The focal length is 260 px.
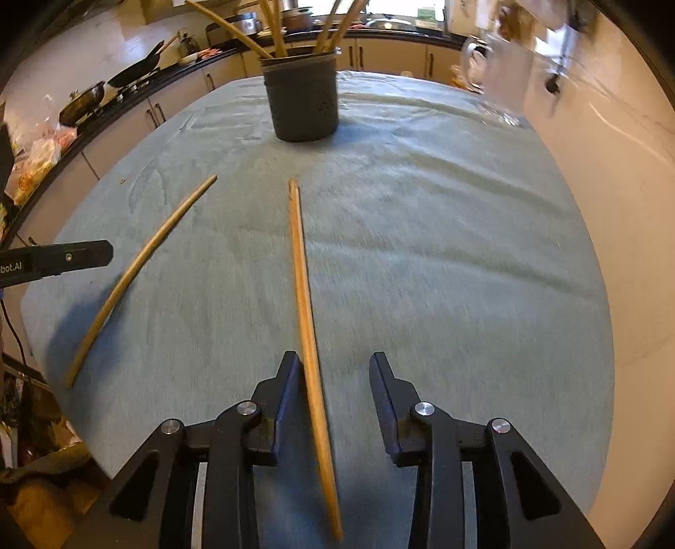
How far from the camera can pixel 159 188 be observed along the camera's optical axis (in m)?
0.23

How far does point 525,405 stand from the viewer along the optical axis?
4.06 inches

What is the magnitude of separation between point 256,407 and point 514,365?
133 millimetres

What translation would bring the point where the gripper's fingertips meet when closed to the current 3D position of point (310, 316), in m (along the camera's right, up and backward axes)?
(-0.013, 0.023, -0.008)

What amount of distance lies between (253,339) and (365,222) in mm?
105

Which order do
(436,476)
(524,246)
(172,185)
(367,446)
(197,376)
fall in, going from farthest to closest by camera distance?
(172,185), (524,246), (197,376), (367,446), (436,476)

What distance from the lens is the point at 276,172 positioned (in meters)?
0.21

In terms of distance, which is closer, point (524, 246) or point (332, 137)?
point (524, 246)

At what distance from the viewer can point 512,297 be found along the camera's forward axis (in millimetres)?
136

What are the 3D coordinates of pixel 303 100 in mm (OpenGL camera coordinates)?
(-28, 183, -199)

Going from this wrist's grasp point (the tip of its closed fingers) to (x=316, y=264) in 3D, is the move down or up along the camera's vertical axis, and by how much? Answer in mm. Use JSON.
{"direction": "up", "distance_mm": 52}

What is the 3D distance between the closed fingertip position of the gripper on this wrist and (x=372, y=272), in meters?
0.06

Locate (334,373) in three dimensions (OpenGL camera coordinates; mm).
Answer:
(1, -41, -124)

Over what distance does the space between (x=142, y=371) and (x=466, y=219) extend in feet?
0.81

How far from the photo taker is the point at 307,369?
0.12 metres

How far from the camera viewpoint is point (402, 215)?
0.571 ft

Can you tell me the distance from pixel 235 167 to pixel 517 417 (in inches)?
11.83

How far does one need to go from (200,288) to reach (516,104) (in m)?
0.49

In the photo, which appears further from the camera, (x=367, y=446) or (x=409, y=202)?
(x=409, y=202)

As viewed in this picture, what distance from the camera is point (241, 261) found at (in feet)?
0.54

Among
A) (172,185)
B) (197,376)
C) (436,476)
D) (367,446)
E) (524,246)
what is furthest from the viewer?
(172,185)

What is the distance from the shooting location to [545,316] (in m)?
0.13

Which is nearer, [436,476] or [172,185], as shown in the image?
[436,476]

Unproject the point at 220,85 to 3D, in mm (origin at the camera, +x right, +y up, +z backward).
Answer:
(-638, 1166, -1017)

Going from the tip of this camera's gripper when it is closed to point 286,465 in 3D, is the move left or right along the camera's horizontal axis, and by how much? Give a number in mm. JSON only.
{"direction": "left", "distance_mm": 23}

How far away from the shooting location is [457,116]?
0.27m

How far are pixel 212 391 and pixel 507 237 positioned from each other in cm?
22.1
